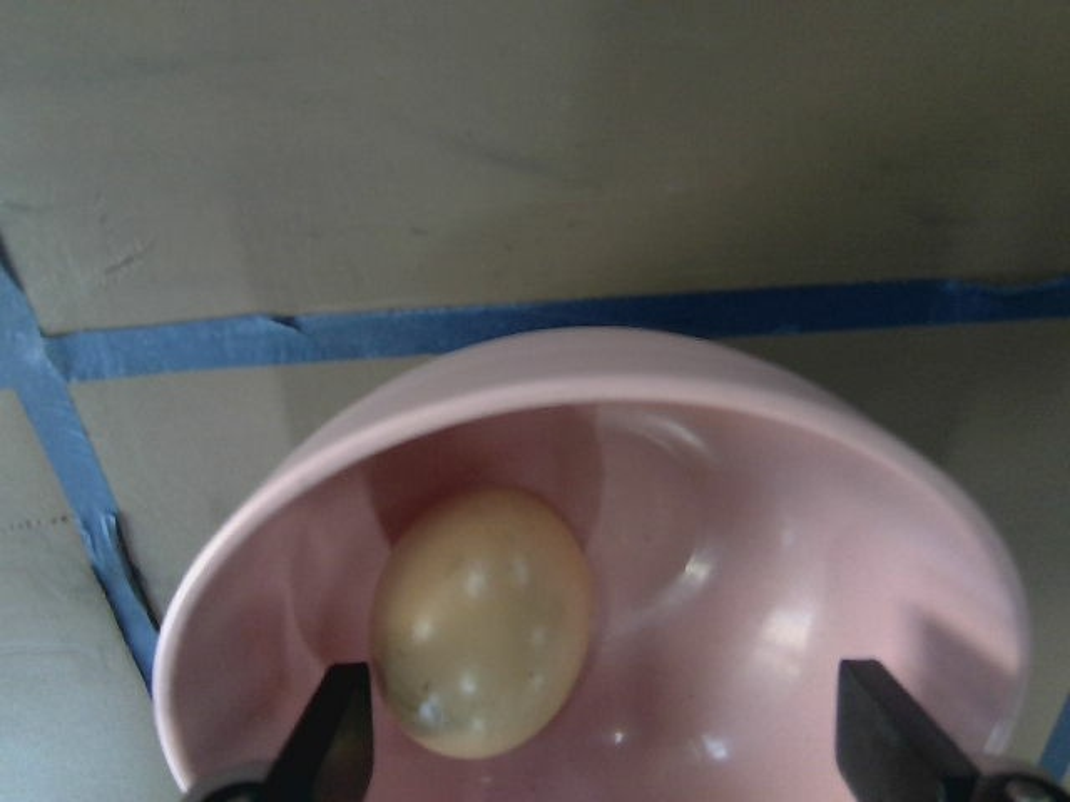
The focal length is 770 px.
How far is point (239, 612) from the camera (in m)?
0.126
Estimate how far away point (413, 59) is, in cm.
12.2
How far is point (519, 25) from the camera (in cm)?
12.0
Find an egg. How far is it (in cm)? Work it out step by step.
Location: (485, 597)
Edges: (467, 758), (493, 489)
Apparent span = √((493 − 467)² + (758 − 489)²) = 270 px
Physical span ≈ 5.1 cm
Depth = focal length × physical span / apparent span = 770 × 5.1 / 270 = 14.5 cm
